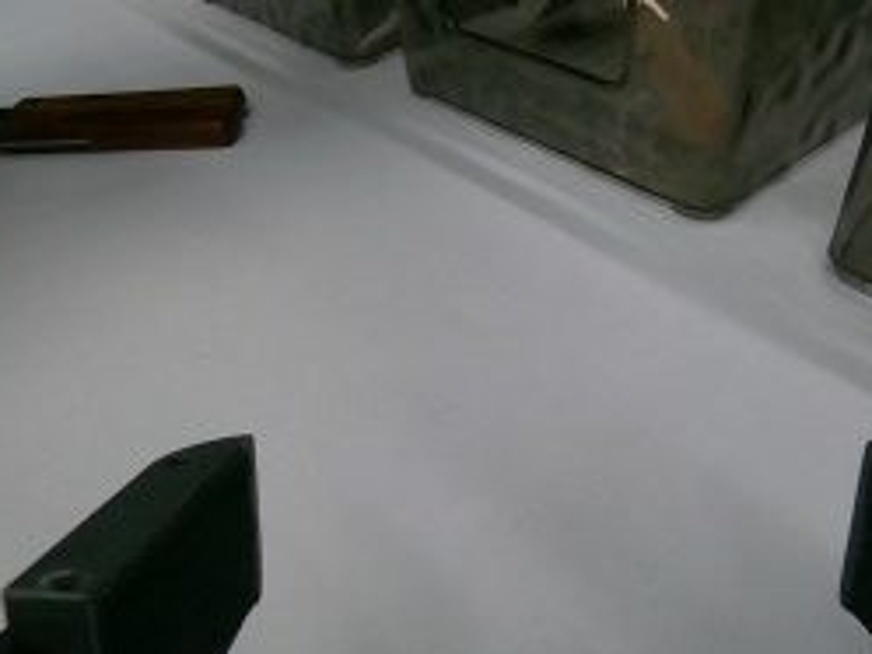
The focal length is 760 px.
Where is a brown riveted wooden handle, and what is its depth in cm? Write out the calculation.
Location: (190, 117)
Opposite edges: (1, 130), (242, 114)
Size in pixels = √((242 - 1)² + (130 - 114)²) = 242 px
Actual size ≈ 9.8 cm
Depth = focal length × actual size / size in pixels = 760 × 9.8 / 242 = 30.8 cm
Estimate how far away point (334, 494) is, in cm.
16.9
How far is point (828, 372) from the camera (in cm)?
17.8
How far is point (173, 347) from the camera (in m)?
0.210
